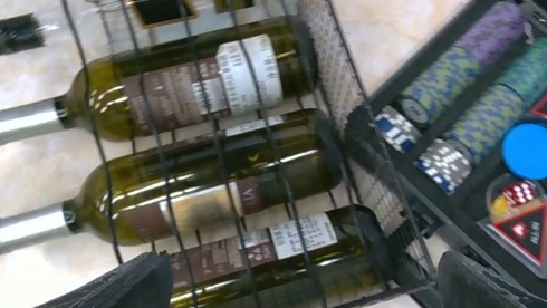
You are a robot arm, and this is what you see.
- When the black bottle cap located at (9, 35) is moved to the wine bottle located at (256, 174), is the motion up or down in the image?
= down
- To reach the wine rack located at (305, 301), does the black bottle cap located at (9, 35) need to go left or right, judging by the image?
= right
- Left or right: which lateral move takes the gripper away from the wine bottle?
= right
- Picture the gripper moving 2.9in forward the way it points: would its fingertips end up past the wine bottle? Yes or no?
= no
- Toward the wine bottle in the image: is the wine rack located at (305, 301) moved up or down?
= up
